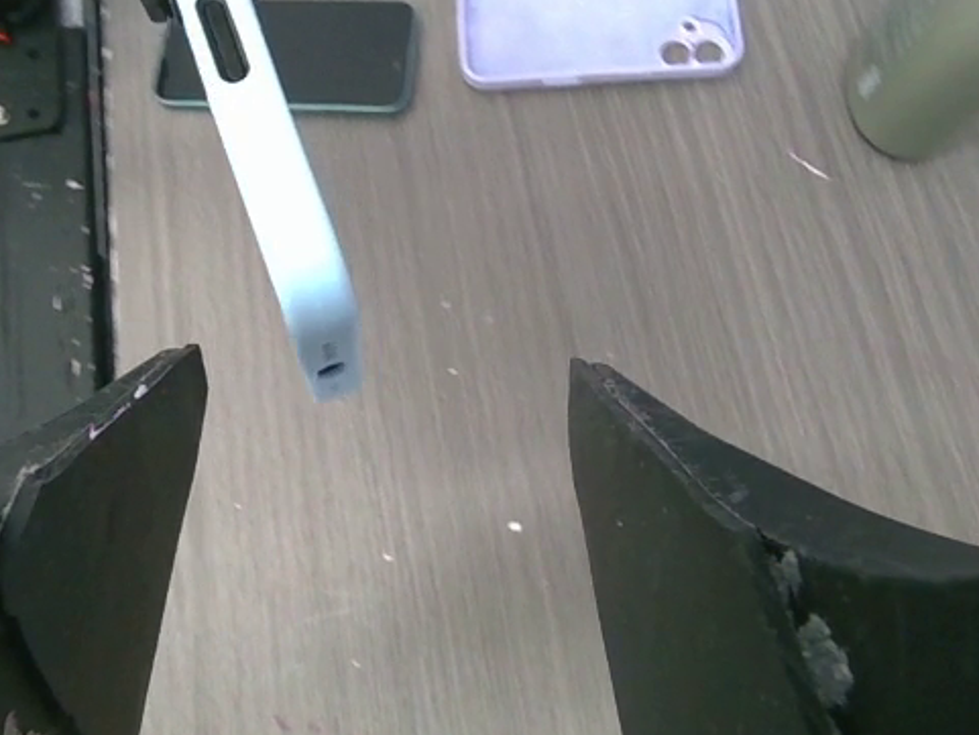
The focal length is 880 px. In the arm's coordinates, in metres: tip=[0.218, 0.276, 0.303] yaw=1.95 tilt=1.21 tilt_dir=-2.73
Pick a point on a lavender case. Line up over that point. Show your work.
Lavender case: at (607, 17)
Spot straight below the gripper: (434, 506)
Error right in the image ≈ 0.099 m
Error up in the image ≈ 0.264 m
Image right, in the arm's axes = (cos(yaw), sin(yaw)) = (cos(1.95), sin(1.95)) = (-0.370, 0.929)
Image up, in the arm's axes = (-sin(yaw), cos(yaw)) = (-0.929, -0.370)
Move = error right · image right + error up · image up = 0.099 · (-0.370, 0.929) + 0.264 · (-0.929, -0.370) = (-0.282, -0.006) m
Goal = tip + move = (0.218, 0.276) + (-0.282, -0.006) = (-0.064, 0.270) m
Length of the move = √((-0.282)² + (-0.006)²) = 0.282 m
Lined up to begin with (within 0.02 m)? 0.282 ≥ 0.02, so no
